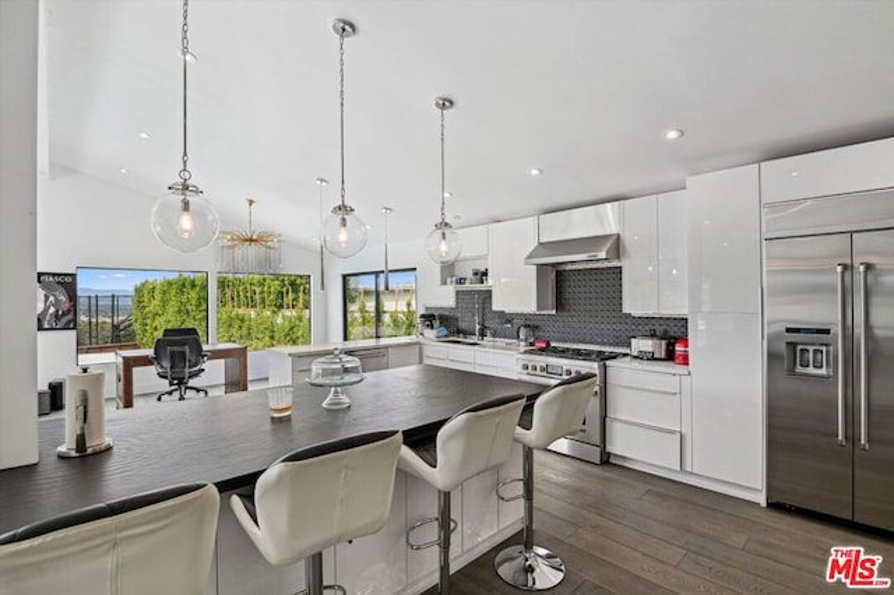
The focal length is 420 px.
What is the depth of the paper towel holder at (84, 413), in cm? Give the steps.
Edges: (82, 369), (82, 456)
True size ≈ 32.0 cm
Apparent size = 456 - 369 = 87 px
Depth = focal length × true size / apparent size = 420 × 32.0 / 87 = 154.5 cm
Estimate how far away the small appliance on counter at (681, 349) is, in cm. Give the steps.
Edges: (681, 337), (681, 365)
True size ≈ 23.3 cm
Apparent size = 365 - 337 = 28 px
Depth = focal length × true size / apparent size = 420 × 23.3 / 28 = 349.5 cm
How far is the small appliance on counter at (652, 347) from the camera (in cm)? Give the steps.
Edges: (629, 346), (673, 347)
True size ≈ 39.0 cm
Apparent size = √((673 - 629)² + (347 - 346)²) = 44 px
Depth = focal length × true size / apparent size = 420 × 39.0 / 44 = 372.3 cm
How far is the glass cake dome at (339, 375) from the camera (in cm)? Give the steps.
Edges: (336, 347), (336, 410)
True size ≈ 33.4 cm
Apparent size = 410 - 347 = 63 px
Depth = focal length × true size / apparent size = 420 × 33.4 / 63 = 222.7 cm
